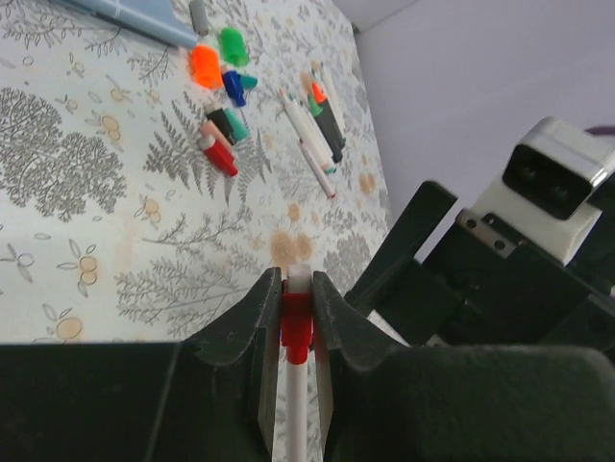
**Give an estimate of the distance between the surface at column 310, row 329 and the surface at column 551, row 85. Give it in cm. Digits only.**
69.4

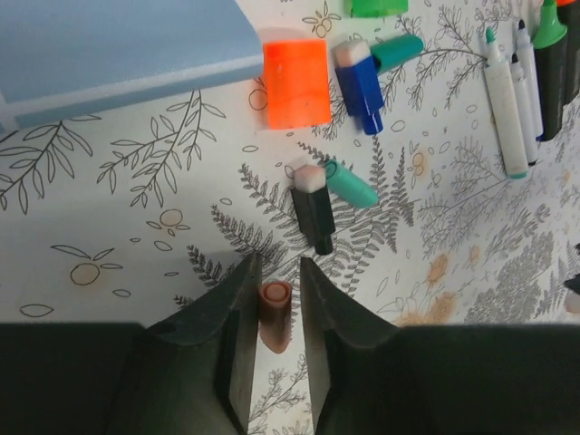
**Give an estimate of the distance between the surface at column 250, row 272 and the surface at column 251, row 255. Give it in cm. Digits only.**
1.8

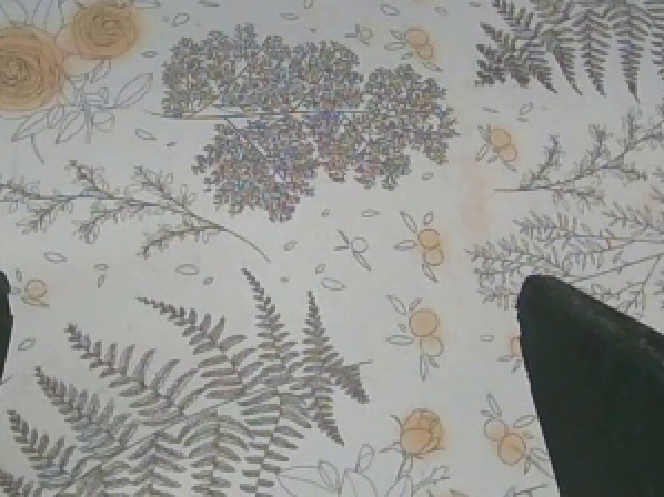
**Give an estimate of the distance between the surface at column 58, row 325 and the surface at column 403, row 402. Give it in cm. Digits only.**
13.8

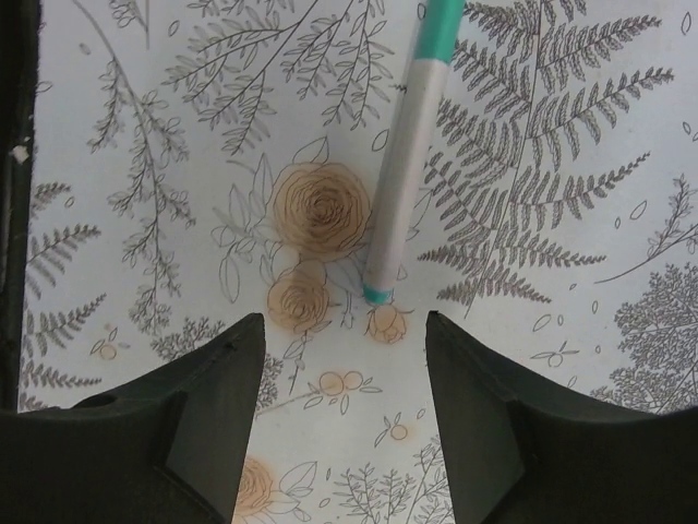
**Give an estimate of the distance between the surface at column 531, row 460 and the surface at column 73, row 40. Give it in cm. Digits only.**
19.0

